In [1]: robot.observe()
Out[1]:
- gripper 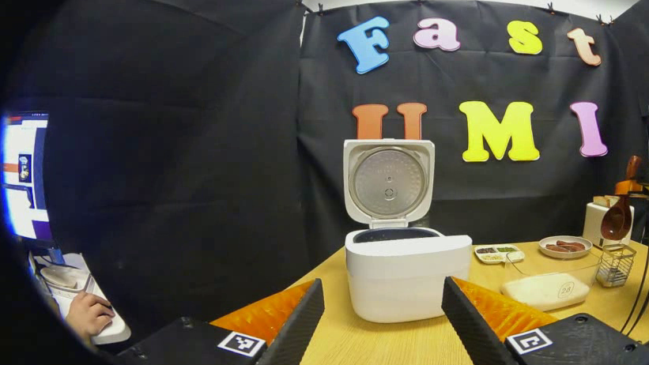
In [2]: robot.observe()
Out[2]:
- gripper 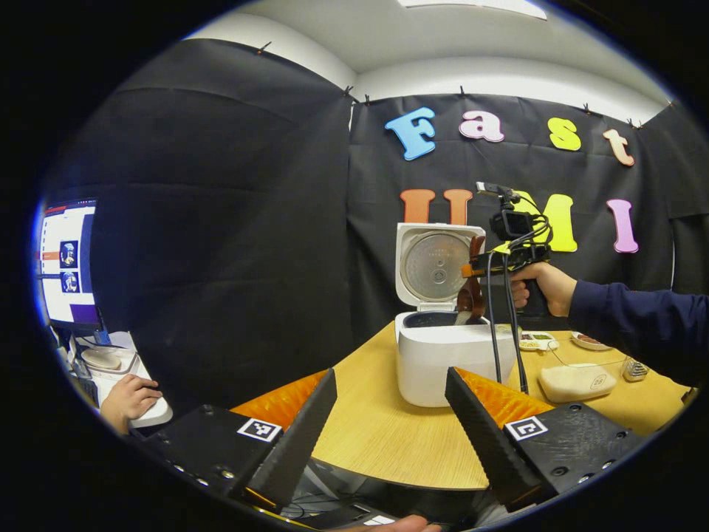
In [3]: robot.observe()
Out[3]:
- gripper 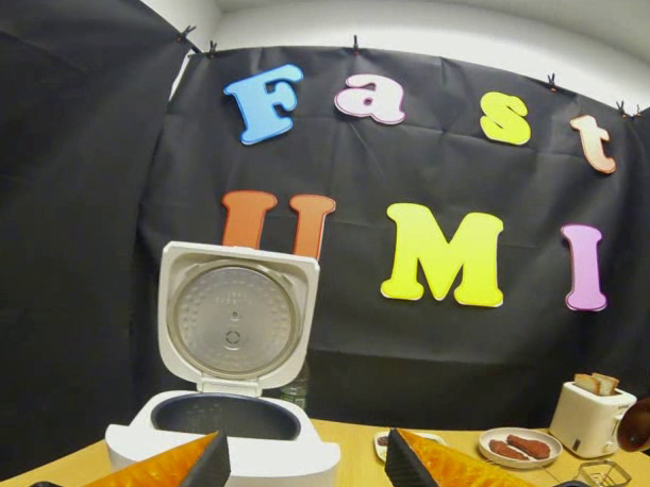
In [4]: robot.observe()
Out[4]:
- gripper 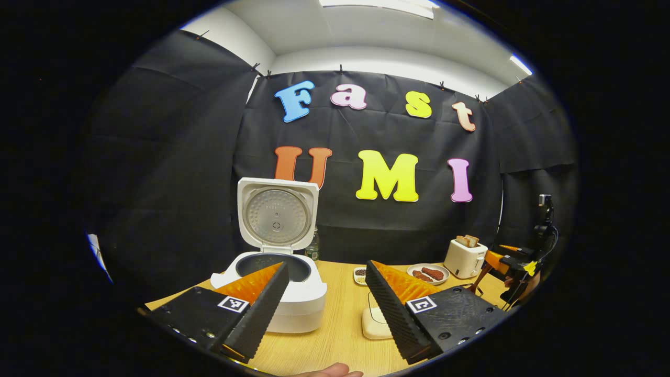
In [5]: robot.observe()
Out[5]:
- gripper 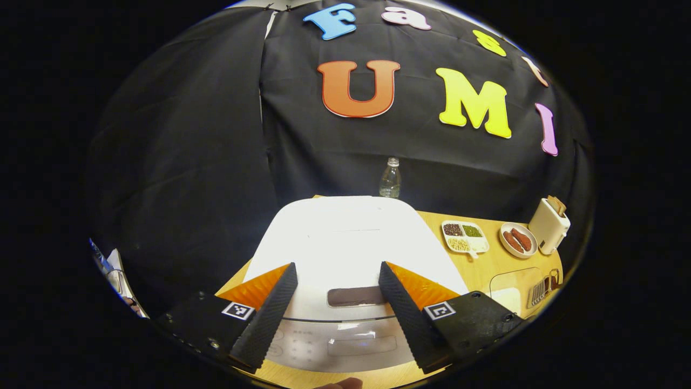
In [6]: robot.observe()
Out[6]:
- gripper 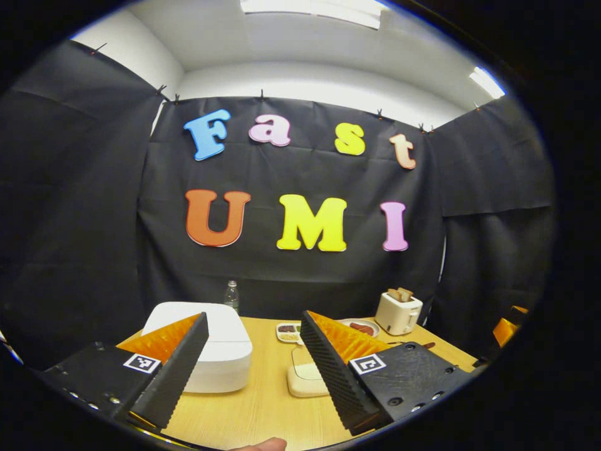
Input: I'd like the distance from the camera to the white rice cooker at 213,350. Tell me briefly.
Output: 27.4 cm.
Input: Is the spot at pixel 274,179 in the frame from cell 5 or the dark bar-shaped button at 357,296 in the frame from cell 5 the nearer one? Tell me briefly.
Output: Should be the dark bar-shaped button at 357,296 in the frame from cell 5.
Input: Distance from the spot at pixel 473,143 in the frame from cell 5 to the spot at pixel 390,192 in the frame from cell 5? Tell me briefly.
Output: Just about 41.0 cm.
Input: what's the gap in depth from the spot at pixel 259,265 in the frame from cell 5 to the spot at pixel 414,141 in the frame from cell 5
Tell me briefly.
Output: by 37.9 cm
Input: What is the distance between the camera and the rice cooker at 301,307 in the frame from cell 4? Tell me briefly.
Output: It's 21.5 cm away.
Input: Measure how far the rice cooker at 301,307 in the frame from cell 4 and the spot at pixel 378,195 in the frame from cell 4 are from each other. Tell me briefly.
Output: It's about 69.1 cm.
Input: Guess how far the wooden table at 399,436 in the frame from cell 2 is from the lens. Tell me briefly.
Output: It's 26.9 cm away.
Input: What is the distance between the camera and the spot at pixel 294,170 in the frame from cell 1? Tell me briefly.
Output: I'd say 105.2 cm.
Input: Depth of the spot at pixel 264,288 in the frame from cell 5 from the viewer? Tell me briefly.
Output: It's about 9.9 cm away.
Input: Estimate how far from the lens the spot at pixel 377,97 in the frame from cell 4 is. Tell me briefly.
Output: About 84.0 cm.
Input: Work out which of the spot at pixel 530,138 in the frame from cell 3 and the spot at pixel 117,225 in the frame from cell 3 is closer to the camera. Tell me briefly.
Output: The spot at pixel 117,225 in the frame from cell 3, it seems.
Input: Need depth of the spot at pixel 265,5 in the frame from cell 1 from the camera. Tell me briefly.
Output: The depth is 85.2 cm.
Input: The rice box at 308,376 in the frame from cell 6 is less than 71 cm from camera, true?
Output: Yes
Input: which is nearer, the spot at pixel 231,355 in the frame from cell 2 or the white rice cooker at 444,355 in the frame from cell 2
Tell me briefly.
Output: The white rice cooker at 444,355 in the frame from cell 2 is in front.
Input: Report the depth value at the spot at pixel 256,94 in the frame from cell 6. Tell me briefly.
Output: Roughly 95.3 cm from the viewpoint.
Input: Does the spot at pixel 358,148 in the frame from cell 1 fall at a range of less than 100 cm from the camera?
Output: Yes
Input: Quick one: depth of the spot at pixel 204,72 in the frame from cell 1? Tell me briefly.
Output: Around 72.5 cm.
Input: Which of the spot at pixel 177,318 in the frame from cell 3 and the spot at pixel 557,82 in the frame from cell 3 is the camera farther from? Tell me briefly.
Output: The spot at pixel 557,82 in the frame from cell 3 is further away.
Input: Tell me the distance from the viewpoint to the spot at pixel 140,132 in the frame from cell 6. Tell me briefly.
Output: Around 65.0 cm.
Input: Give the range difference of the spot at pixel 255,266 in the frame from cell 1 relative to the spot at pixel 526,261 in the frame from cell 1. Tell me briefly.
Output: The gap is 38.4 cm.
